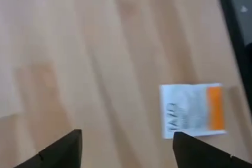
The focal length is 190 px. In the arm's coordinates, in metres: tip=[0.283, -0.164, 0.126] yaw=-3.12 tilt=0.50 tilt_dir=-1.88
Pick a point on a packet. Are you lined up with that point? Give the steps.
Packet: pixel (193, 110)
Spot straight below the gripper: (103, 134)
Offset right in the picture ≈ 0.120 m
Offset up in the picture ≈ 0.031 m
Picture right, in the arm's axes = (cos(yaw), sin(yaw)) = (cos(-3.12), sin(-3.12)) = (-1.000, -0.022)
Picture up, in the arm's axes = (-sin(yaw), cos(yaw)) = (0.022, -1.000)
Move = offset right × picture right + offset up × picture up = 0.120 × (-1.000, -0.022) + 0.031 × (0.022, -1.000) = (-0.119, -0.034) m
New position = tip + move = (0.283, -0.164) + (-0.119, -0.034) = (0.164, -0.198) m
Length of the move = √((-0.119)² + (-0.034)²) = 0.124 m
Lined up (within 0.02 m)? 0.124 ≥ 0.02, so no
